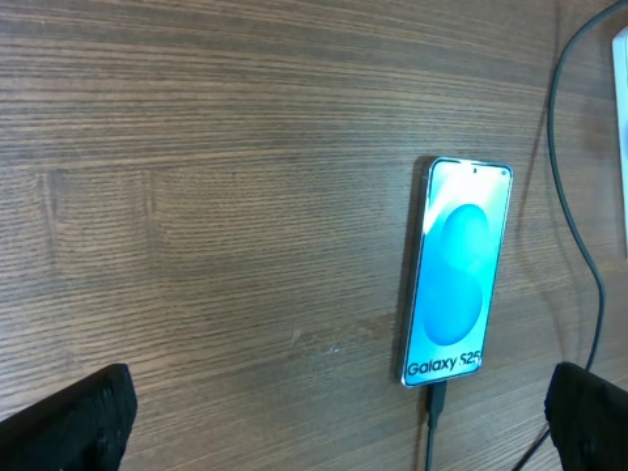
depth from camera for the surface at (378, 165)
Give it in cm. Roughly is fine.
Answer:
approximately 23 centimeters
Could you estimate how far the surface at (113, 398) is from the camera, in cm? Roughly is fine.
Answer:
approximately 9 centimeters
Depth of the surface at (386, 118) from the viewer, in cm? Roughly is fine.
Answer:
approximately 23 centimeters
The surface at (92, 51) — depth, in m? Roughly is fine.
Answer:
approximately 0.17 meters
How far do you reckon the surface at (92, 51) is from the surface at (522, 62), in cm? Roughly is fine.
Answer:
approximately 25 centimeters
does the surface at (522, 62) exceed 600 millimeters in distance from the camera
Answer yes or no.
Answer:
no
